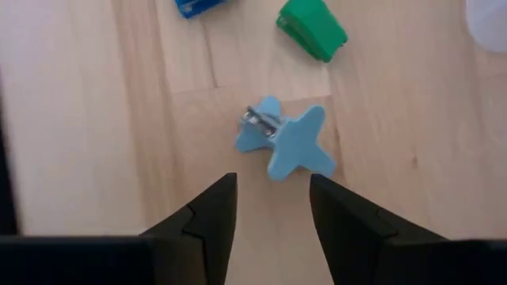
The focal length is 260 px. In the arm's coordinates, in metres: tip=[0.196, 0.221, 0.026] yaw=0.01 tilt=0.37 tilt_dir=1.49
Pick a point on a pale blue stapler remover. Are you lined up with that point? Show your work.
Pale blue stapler remover: at (280, 133)
Where the gripper would land: (276, 183)
Gap right in the image ≈ 0.000 m
Gap up in the image ≈ 0.022 m
Image right, in the arm's axes = (cos(yaw), sin(yaw)) = (cos(0.01), sin(0.01)) = (1.000, 0.010)
Image up, in the arm's axes = (-sin(yaw), cos(yaw)) = (-0.010, 1.000)
Move = gap right * image right + gap up * image up = 0.000 * (1.000, 0.010) + 0.022 * (-0.010, 1.000) = (0.000, 0.022) m
Goal = tip + move = (0.196, 0.221) + (0.000, 0.022) = (0.196, 0.243) m
Length of the move = sqrt(0.000^2 + 0.022^2) = 0.022 m
Lined up (within 0.02 m)? 0.022 >= 0.02, so no
